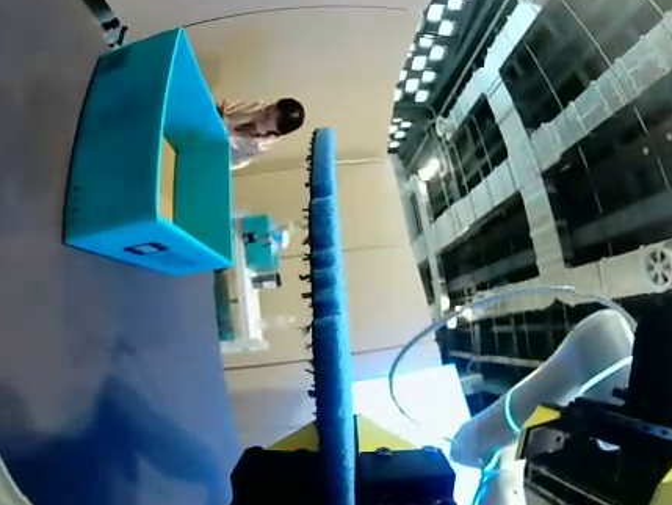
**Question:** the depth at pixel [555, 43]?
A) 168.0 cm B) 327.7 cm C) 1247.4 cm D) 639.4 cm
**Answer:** B

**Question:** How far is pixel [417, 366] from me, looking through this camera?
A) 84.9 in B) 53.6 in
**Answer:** A

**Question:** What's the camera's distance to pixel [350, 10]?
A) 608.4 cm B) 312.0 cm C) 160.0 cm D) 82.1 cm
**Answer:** C

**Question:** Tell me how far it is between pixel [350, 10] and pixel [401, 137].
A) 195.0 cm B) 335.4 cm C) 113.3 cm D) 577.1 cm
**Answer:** D

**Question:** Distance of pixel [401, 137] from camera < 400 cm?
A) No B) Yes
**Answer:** A

